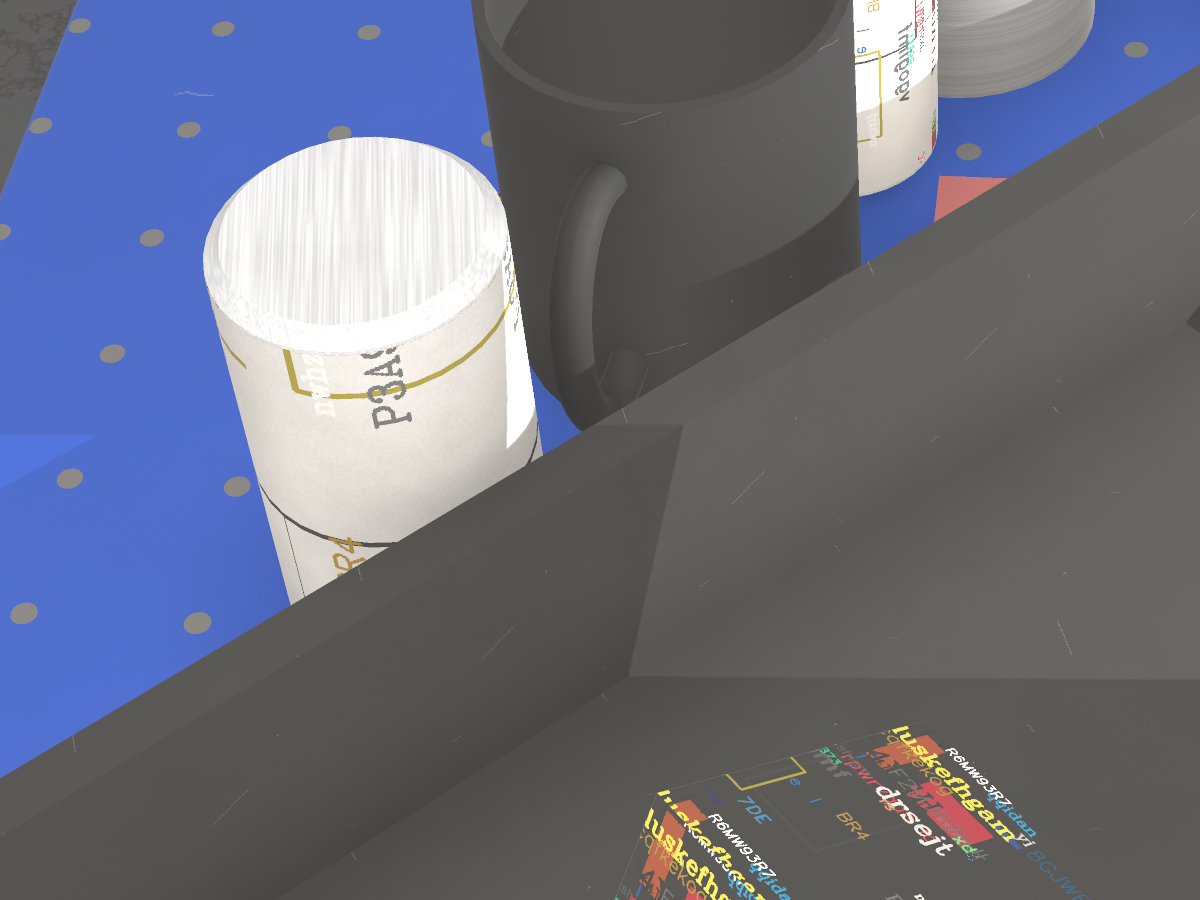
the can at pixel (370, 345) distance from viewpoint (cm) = 61
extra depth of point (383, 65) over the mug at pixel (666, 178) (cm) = 18
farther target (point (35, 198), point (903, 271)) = point (35, 198)
